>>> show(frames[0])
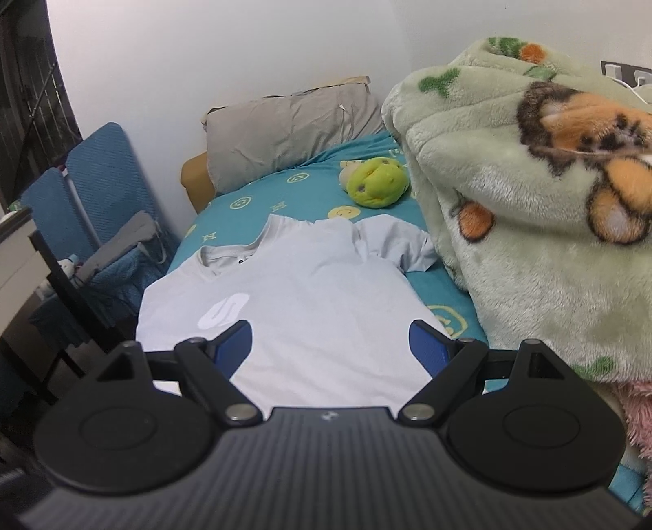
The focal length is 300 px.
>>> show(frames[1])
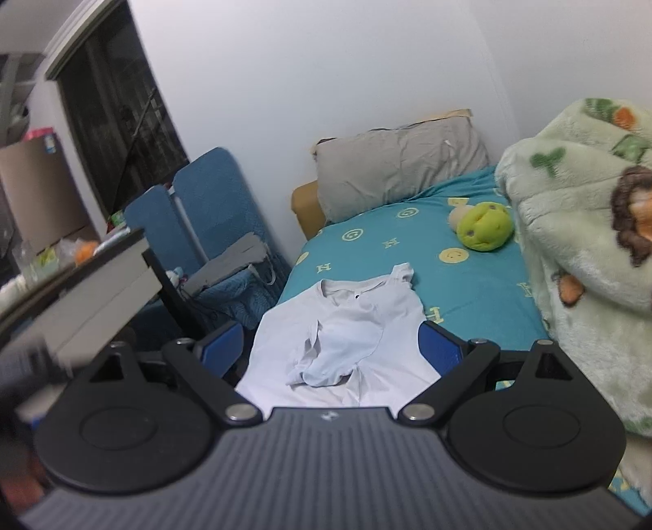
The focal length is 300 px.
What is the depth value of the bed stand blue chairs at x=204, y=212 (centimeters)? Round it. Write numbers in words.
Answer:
one hundred forty-five centimetres
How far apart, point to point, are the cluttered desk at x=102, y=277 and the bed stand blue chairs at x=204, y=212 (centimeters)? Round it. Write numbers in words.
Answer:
eighty-seven centimetres
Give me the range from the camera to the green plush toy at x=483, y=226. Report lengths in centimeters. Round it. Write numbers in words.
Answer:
sixty-two centimetres
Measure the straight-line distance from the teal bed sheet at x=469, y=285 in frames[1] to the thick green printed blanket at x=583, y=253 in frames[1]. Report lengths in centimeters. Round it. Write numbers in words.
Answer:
thirty-four centimetres
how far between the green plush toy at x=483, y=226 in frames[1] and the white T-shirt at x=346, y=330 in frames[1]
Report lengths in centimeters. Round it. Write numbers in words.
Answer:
thirty-eight centimetres
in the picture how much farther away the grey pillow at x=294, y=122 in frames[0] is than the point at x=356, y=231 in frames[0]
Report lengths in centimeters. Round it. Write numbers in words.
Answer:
fifty-two centimetres
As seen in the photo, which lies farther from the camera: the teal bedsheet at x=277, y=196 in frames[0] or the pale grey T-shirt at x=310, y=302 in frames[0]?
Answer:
the teal bedsheet
